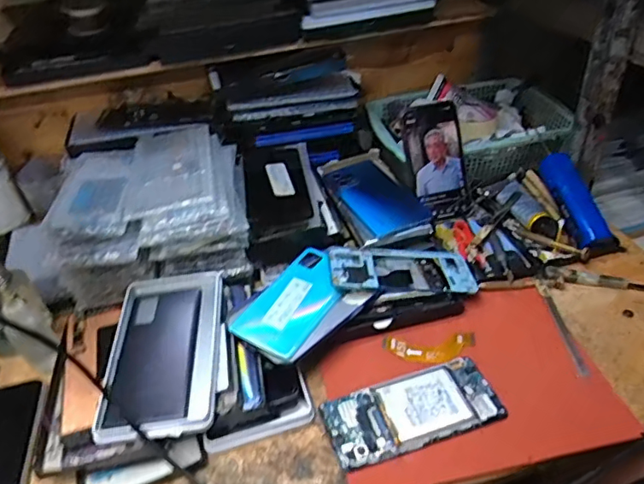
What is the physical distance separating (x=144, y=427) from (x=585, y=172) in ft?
1.845

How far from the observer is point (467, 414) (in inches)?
18.73

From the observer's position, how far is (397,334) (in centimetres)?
55.5

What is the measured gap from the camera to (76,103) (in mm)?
724

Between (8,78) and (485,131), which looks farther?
(485,131)

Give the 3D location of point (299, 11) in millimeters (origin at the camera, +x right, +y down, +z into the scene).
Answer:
(-27, -277, 650)

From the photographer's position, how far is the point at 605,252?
2.014ft

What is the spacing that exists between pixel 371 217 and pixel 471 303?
153 millimetres

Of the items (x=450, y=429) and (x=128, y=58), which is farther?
(x=128, y=58)

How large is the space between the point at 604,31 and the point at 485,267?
27.6 centimetres

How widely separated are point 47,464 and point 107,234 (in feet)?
0.695

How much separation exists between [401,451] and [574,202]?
1.156 feet

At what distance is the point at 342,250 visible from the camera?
61.5 cm

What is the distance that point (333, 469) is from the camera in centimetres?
45.5

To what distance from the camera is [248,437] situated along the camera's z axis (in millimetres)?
481

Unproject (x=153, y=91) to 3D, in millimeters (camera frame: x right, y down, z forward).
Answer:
(-228, -203, 731)

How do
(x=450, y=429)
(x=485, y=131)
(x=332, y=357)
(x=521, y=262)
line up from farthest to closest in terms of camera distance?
(x=485, y=131) > (x=521, y=262) > (x=332, y=357) > (x=450, y=429)

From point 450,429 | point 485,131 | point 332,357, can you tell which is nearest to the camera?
point 450,429

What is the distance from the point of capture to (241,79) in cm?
71.4

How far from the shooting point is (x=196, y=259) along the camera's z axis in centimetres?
58.7

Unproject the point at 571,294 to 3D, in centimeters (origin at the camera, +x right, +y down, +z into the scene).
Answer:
(26.7, 5.6, 57.8)

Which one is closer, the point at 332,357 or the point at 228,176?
the point at 332,357

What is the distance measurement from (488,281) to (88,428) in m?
0.419
